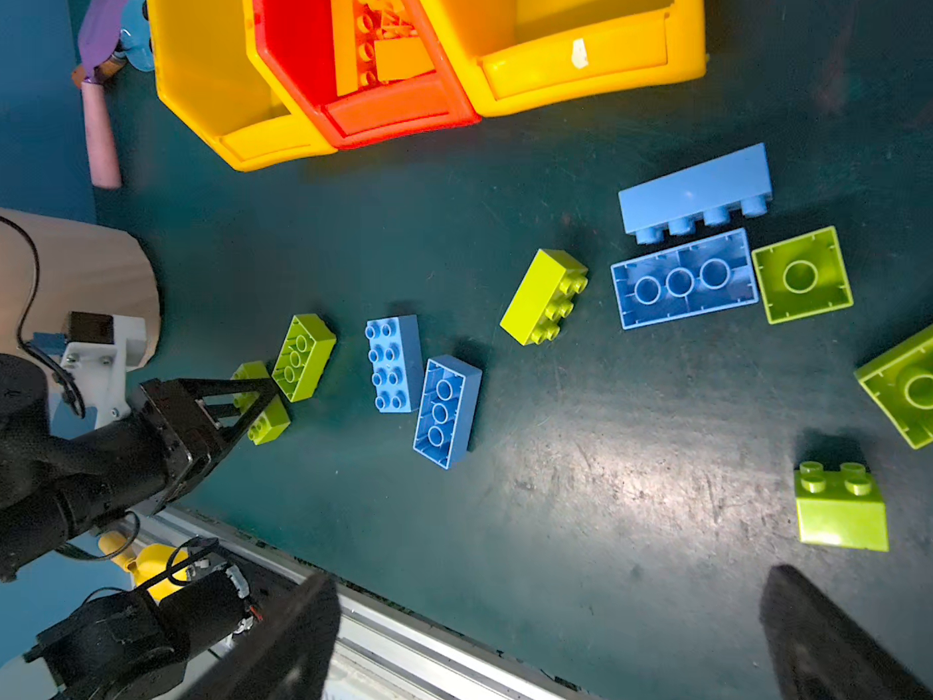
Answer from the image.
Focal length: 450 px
Query: Which direction, left or right, aligns the end effector with the hollow-up blue brick at column 724, row 184?
Result: Right.
Query: Would the hand remain short of the hollow-up blue brick at column 724, row 184 following a 18 cm forward move along its axis?
Result: No.
Query: After a 18 cm push forward along its pointing axis, is the end effector still shy of the small green lego at column 839, row 497?
Result: No.
Query: does the gripper need to shift right to line up with the yellow bin at column 214, row 91
Result: No.
Query: How far do I shift left or right to line up with the small green lego at column 839, row 497?
Result: 12.9 cm right.
